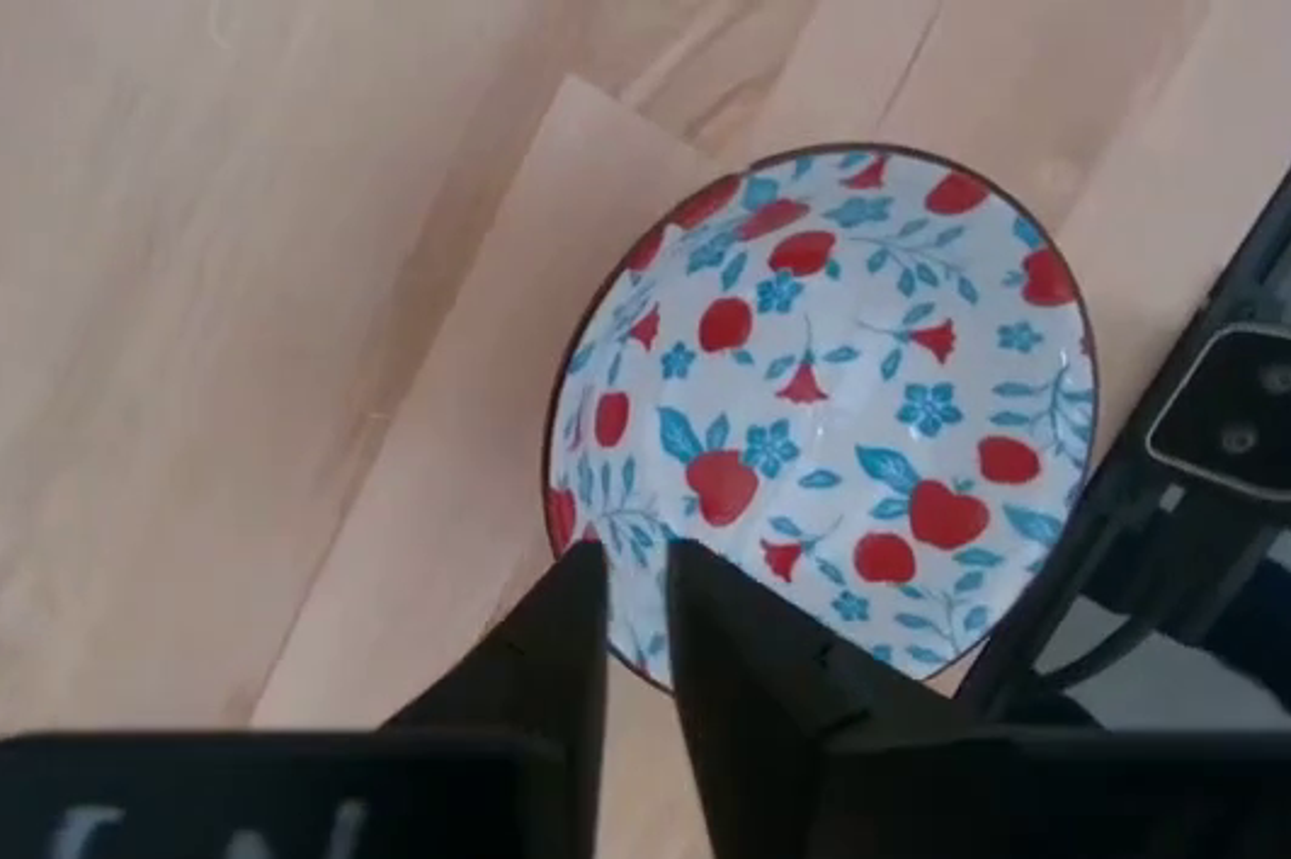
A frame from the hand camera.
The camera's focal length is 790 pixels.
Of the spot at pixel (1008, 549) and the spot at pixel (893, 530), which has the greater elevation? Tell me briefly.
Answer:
The one that's higher is the spot at pixel (1008, 549).
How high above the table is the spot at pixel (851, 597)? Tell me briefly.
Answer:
Relative to the table, the height of the spot at pixel (851, 597) is 3.3 cm.
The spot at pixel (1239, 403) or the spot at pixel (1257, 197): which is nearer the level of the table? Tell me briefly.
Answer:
The one that's lower is the spot at pixel (1257, 197).
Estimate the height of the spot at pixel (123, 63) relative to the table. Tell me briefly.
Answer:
The spot at pixel (123, 63) is 0.0 cm above the table.
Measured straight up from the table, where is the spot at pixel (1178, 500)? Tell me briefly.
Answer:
Relative to the table, the height of the spot at pixel (1178, 500) is 2.3 cm.
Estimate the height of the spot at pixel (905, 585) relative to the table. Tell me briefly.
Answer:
Relative to the table, the height of the spot at pixel (905, 585) is 3.7 cm.
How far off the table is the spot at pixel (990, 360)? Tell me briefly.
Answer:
Relative to the table, the height of the spot at pixel (990, 360) is 3.7 cm.
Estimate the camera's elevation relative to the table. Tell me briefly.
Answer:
The lens's height over the table is 19.5 cm.
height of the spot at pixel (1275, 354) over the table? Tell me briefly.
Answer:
Measured up from the table, the spot at pixel (1275, 354) is at 2.9 cm.
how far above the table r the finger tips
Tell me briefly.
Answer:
To bring its tips level with the table, the hand must descend 9.7 cm.
